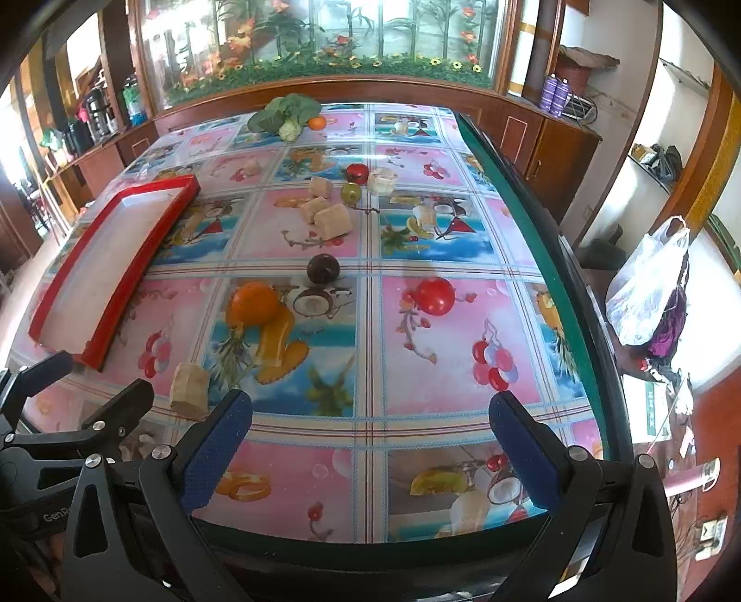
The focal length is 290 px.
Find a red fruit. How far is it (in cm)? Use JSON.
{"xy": [433, 293], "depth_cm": 22.9}
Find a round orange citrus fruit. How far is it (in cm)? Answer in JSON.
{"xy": [253, 304], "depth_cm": 20.3}
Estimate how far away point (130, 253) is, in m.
0.267
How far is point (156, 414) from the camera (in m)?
0.166
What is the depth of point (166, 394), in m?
0.177
